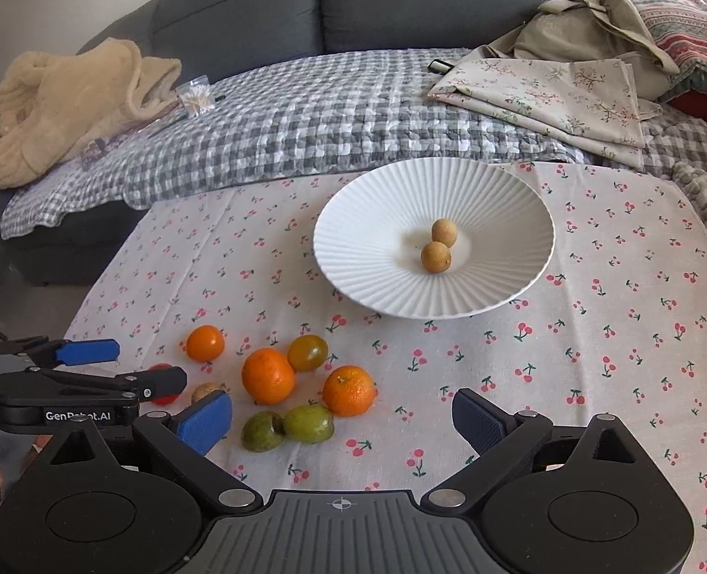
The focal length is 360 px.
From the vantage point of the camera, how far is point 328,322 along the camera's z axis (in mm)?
308

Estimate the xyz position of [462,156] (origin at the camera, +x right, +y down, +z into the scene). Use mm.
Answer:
(132, -160, 402)

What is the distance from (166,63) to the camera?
32.23 inches

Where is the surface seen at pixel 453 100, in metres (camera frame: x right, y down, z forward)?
(0.134, -0.251, 0.420)

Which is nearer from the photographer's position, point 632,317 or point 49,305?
point 632,317

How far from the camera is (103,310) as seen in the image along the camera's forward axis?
0.394 m

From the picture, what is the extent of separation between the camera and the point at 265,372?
0.812ft

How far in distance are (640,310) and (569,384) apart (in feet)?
0.353

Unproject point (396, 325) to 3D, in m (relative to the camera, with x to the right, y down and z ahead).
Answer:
(0.035, 0.032, 0.292)

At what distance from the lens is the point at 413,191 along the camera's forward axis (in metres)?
0.369

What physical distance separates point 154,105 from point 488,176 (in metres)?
0.984

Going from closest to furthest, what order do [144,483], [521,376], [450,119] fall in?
[144,483]
[521,376]
[450,119]

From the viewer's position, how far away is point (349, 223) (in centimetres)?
34.6

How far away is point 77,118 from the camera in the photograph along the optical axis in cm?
81.5

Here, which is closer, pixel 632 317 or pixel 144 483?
pixel 144 483

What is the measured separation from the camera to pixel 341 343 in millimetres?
292

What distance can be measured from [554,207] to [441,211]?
131 mm

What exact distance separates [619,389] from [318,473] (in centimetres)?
23.1

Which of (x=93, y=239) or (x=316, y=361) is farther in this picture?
(x=93, y=239)

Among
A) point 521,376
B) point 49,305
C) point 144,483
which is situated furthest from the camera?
point 49,305

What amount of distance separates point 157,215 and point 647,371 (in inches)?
26.02

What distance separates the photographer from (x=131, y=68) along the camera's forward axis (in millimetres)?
808

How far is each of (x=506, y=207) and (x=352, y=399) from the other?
0.230 meters
